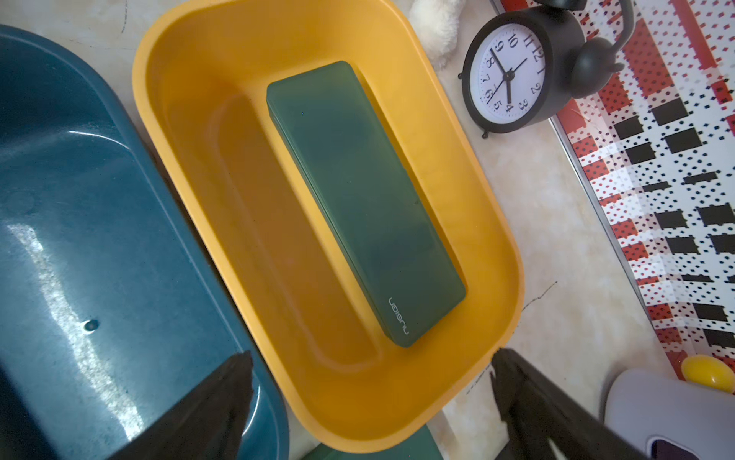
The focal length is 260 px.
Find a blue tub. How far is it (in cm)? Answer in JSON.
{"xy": [121, 323], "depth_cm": 15.7}
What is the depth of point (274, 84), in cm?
18.1
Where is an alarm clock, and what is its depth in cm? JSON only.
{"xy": [532, 63], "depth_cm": 20.5}
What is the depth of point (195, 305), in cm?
17.0
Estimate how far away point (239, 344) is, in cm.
12.1
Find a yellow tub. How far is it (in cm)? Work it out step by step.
Pixel: (363, 388)
Opposite edges: (214, 261), (464, 135)
Size in pixels = √((464 - 214)² + (261 - 135)²) = 280 px
Real size ≈ 16.6 cm
Distance = focal length · real size / size in pixels = 260 · 16.6 / 280 = 15.4 cm
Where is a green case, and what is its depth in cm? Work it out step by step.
Pixel: (322, 114)
Opposite edges: (301, 73), (434, 324)
Size in pixels = √((434 - 301)² + (324 - 73)²) = 284 px
Real size ≈ 19.7 cm
Distance = focal length · real size / size in pixels = 260 · 19.7 / 284 = 18.0 cm
